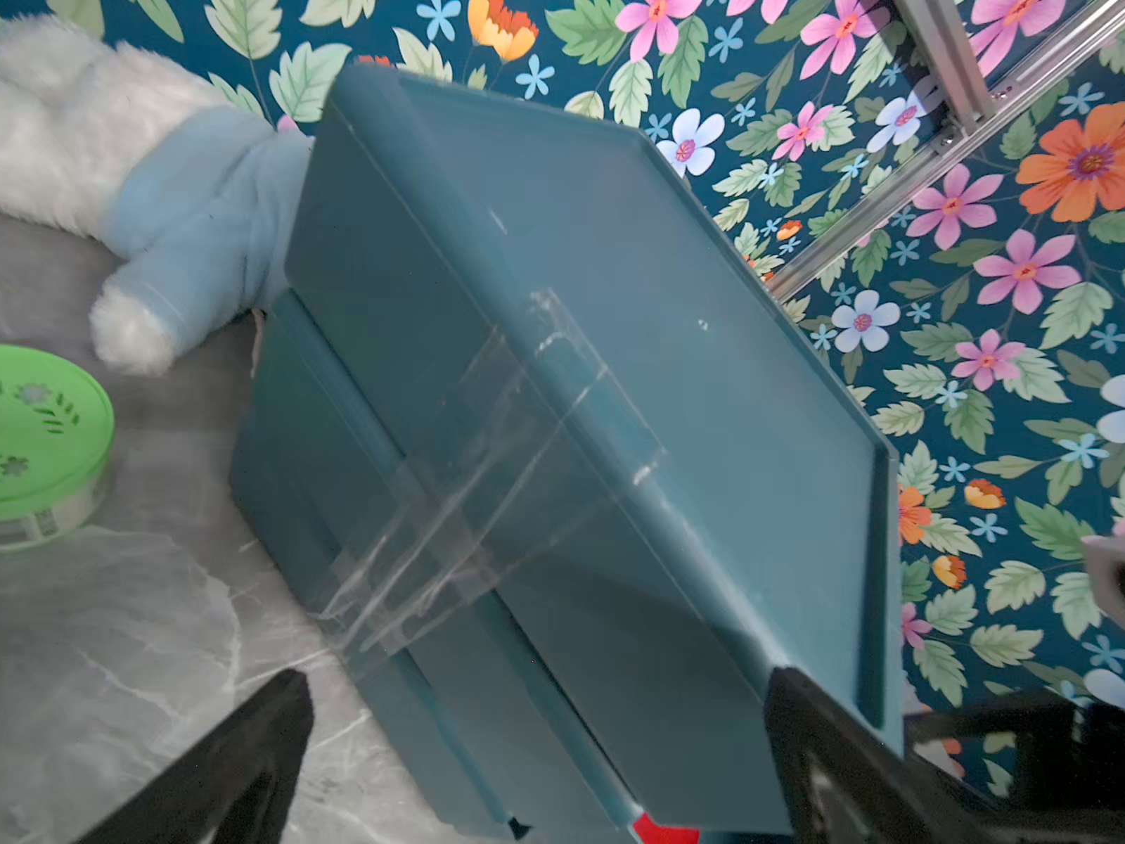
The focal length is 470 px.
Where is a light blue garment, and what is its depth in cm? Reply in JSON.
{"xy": [197, 226], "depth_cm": 24.9}
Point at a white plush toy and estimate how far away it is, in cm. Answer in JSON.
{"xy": [85, 138], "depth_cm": 23.5}
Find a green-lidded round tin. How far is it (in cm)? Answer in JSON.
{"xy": [5, 420], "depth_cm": 18.3}
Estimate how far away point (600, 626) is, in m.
0.127
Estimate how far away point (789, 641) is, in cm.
10.8
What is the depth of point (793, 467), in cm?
15.9
